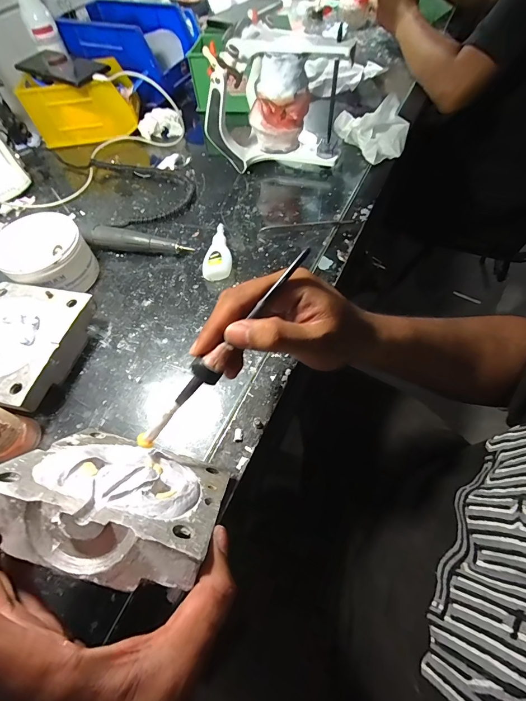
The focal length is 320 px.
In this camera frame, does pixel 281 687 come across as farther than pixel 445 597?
Yes

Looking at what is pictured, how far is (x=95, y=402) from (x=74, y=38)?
28.05 inches

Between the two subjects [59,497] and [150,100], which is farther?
[150,100]

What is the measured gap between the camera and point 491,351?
11.83 inches

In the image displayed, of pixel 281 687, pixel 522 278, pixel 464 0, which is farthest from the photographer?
pixel 522 278

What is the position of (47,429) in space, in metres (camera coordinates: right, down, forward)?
(-0.205, 0.075, 0.305)

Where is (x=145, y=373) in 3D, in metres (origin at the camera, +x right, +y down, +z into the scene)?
(-0.121, 0.024, 0.331)

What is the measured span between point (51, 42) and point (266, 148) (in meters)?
0.46

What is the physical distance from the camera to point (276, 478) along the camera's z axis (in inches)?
39.85

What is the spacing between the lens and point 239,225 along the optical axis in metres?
0.45

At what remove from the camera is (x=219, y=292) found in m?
0.38

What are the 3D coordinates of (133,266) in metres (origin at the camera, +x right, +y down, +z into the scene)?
(-0.167, -0.108, 0.414)

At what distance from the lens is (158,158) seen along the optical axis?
23.87 inches

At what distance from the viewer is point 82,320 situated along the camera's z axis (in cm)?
33.3

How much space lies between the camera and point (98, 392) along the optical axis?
32.2 centimetres

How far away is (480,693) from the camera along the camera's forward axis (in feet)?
0.53

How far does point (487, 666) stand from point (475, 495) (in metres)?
0.10

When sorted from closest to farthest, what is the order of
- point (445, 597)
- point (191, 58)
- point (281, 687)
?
point (445, 597)
point (281, 687)
point (191, 58)

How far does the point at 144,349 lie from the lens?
345mm

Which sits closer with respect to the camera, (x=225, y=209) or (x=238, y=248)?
(x=238, y=248)

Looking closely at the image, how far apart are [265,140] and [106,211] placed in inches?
10.15

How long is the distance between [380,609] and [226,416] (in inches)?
8.46

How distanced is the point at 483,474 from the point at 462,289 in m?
1.28
